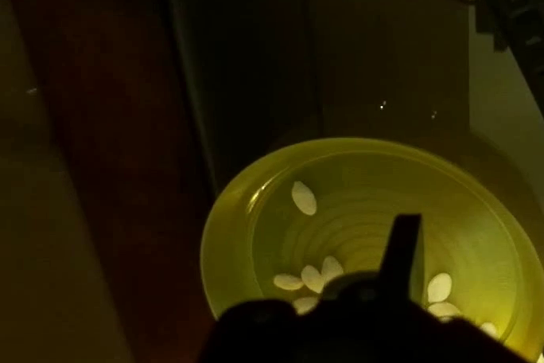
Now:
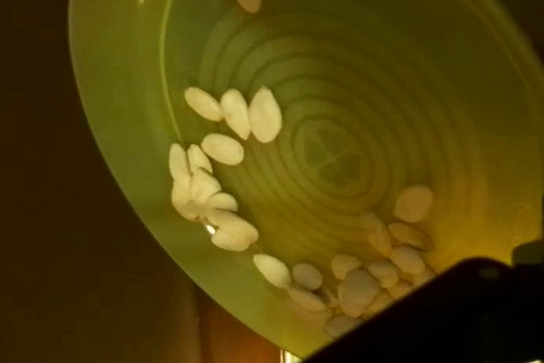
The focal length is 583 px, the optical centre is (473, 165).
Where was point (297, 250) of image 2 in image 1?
out of view
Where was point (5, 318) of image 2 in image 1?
out of view
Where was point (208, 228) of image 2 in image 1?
out of view
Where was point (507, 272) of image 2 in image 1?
on the gripper
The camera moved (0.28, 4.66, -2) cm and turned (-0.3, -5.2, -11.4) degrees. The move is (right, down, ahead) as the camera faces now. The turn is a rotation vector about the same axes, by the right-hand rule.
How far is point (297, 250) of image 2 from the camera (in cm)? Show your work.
Match in image 1: out of view, so can't triangulate
Depth by eye ≈ 24.4 cm
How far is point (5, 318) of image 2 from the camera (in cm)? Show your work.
Match in image 1: out of view, so can't triangulate
Depth by eye ≈ 38.4 cm
